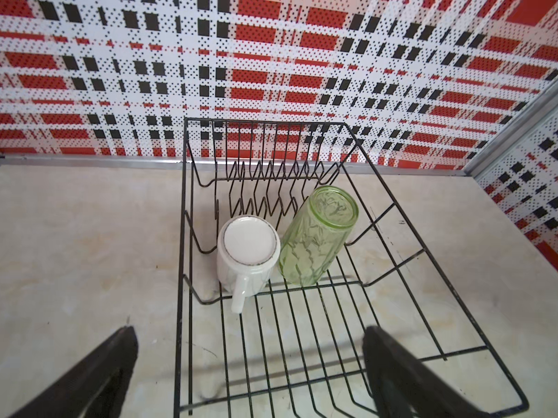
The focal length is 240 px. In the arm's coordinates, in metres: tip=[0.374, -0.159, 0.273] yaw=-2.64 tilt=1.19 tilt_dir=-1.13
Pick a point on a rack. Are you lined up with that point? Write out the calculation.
Rack: pixel (273, 360)
Where the gripper would land if lowered vertically: (217, 400)
Error right in the image ≈ 0.072 m
Error up in the image ≈ 0.040 m
Image right, in the arm's axes = (cos(yaw), sin(yaw)) = (cos(-2.64), sin(-2.64)) = (-0.877, -0.481)
Image up, in the arm's axes = (-sin(yaw), cos(yaw)) = (0.481, -0.877)
Move = error right × image right + error up × image up = 0.072 × (-0.877, -0.481) + 0.040 × (0.481, -0.877) = (-0.044, -0.070) m
Goal = tip + move = (0.374, -0.159) + (-0.044, -0.070) = (0.330, -0.229) m
Length of the move = √((-0.044)² + (-0.070)²) = 0.083 m
Lined up (within 0.02 m)? 0.083 ≥ 0.02, so no
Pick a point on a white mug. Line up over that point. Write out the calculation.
White mug: pixel (247, 242)
Where the gripper would land if lowered vertically: (217, 400)
Error right in the image ≈ 0.022 m
Error up in the image ≈ 0.143 m
Image right, in the arm's axes = (cos(yaw), sin(yaw)) = (cos(-2.64), sin(-2.64)) = (-0.877, -0.481)
Image up, in the arm's axes = (-sin(yaw), cos(yaw)) = (0.481, -0.877)
Move = error right × image right + error up × image up = 0.022 × (-0.877, -0.481) + 0.143 × (0.481, -0.877) = (0.049, -0.136) m
Goal = tip + move = (0.374, -0.159) + (0.049, -0.136) = (0.423, -0.295) m
Length of the move = √(0.049² + (-0.136)²) = 0.145 m
Lined up before moving (within 0.02 m)? 0.145 ≥ 0.02, so no
